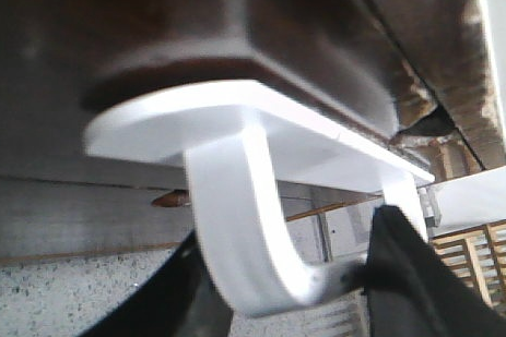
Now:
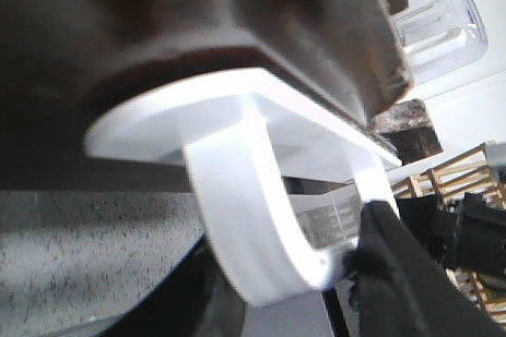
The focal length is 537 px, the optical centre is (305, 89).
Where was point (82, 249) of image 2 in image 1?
out of view
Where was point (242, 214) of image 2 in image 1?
moved
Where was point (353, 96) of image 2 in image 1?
moved
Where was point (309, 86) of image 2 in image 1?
moved
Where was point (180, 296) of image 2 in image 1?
on the gripper
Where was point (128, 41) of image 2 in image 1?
on the gripper
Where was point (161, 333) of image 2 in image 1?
on the gripper
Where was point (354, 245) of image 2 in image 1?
on the gripper
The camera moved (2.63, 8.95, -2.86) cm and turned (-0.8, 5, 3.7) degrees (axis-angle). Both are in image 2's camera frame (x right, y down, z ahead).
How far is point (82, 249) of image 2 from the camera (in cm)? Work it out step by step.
Same point in image 1: out of view, so can't triangulate
Depth by eye ≈ 29.5 cm
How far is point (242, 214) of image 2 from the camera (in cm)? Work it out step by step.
Same point in image 1: it moved, so can't triangulate
Depth by eye ≈ 8.0 cm
